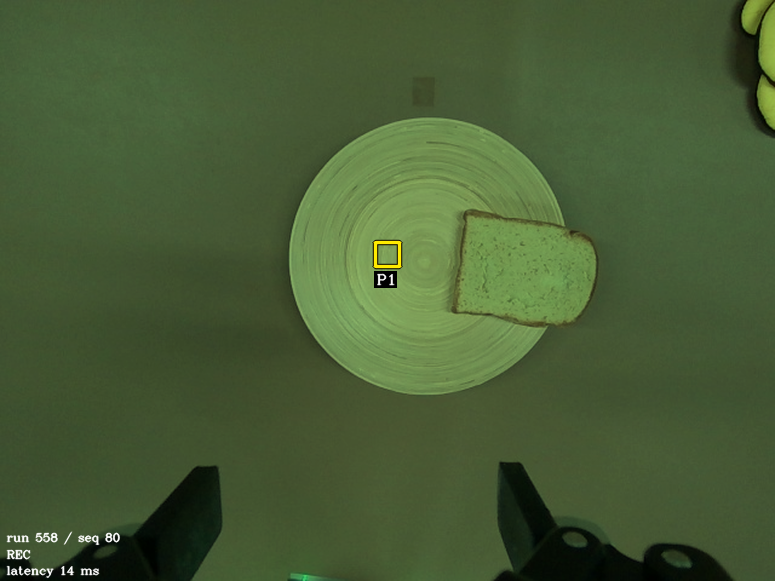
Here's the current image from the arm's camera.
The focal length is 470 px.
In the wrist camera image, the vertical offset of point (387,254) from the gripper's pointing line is 3.0 in up.
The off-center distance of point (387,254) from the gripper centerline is 0.2 in to the right.
